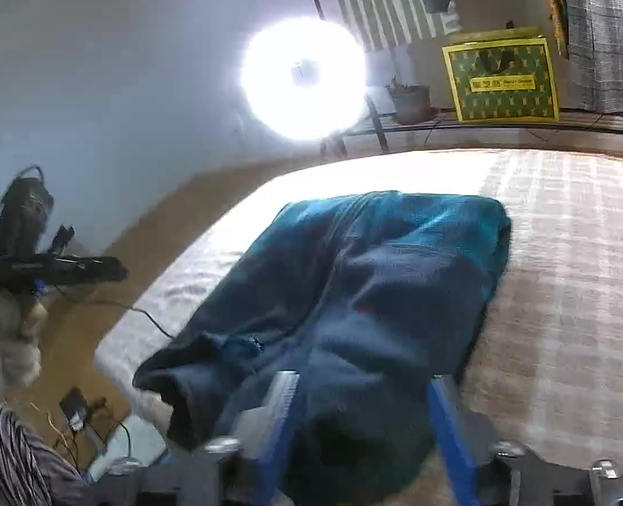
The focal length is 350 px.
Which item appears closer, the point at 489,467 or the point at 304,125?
the point at 489,467

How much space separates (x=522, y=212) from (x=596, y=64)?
0.626 metres

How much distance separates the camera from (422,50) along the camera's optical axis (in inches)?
40.58

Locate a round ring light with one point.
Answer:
(303, 80)

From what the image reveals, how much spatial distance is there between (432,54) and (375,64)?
23.1cm

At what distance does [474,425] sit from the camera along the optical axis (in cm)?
7.7

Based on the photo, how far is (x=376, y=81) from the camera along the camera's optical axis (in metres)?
1.215

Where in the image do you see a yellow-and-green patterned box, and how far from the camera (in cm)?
(501,74), 84.5 cm

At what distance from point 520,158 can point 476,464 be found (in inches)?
23.34

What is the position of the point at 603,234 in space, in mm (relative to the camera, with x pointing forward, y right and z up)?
(309, 345, 33)

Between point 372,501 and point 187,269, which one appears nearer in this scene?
point 372,501

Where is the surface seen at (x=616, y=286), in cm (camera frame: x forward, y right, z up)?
(24.9, 30.2, -2.6)

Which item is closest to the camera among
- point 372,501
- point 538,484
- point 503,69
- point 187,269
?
point 538,484

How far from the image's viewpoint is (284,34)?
2.460 ft

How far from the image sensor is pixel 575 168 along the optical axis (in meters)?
0.437

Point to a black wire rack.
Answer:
(582, 128)

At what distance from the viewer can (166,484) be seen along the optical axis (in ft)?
0.207

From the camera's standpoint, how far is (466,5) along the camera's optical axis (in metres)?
0.836

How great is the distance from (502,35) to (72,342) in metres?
2.402

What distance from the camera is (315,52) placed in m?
0.786
